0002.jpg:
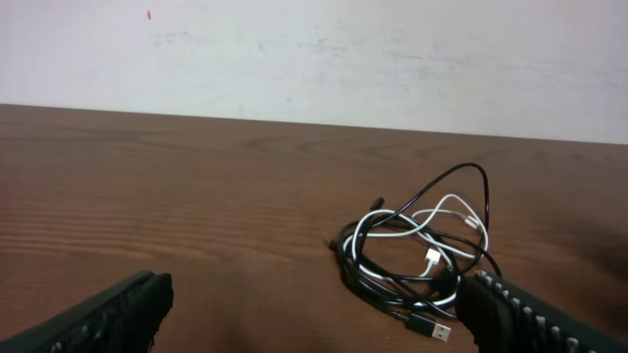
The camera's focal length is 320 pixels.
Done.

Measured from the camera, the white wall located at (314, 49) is 54 cm away.
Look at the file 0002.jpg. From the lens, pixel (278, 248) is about 33 cm away.
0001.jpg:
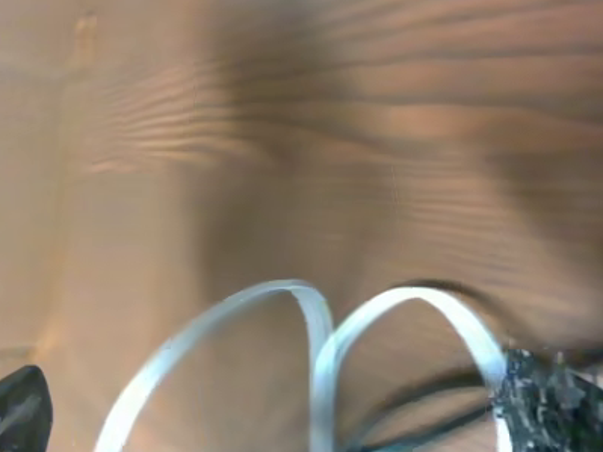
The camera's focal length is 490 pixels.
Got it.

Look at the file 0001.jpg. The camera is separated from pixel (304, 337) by 22 cm.
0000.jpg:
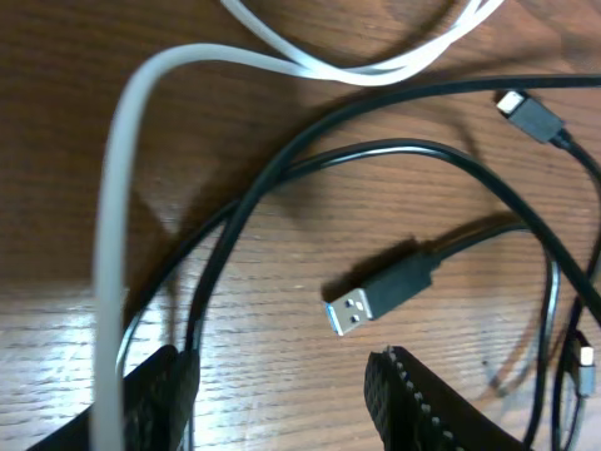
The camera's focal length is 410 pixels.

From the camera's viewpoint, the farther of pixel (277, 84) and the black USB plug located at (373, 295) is the black USB plug located at (373, 295).
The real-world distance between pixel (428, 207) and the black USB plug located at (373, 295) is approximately 4 cm.
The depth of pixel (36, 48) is 8 cm.
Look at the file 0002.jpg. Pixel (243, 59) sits 54 cm from the camera.
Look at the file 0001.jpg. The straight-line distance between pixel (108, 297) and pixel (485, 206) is 39 cm.
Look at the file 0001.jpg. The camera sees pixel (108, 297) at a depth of 45 cm.
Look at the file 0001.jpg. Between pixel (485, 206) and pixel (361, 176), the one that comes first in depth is pixel (485, 206).
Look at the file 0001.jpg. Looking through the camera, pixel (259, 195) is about 26 cm away.
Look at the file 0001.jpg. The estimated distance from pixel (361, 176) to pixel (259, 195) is 8 cm.
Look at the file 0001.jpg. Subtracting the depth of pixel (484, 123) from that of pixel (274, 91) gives 10 cm.
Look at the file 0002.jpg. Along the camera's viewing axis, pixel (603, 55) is 57 cm out.
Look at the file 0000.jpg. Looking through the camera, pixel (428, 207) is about 15 cm away.
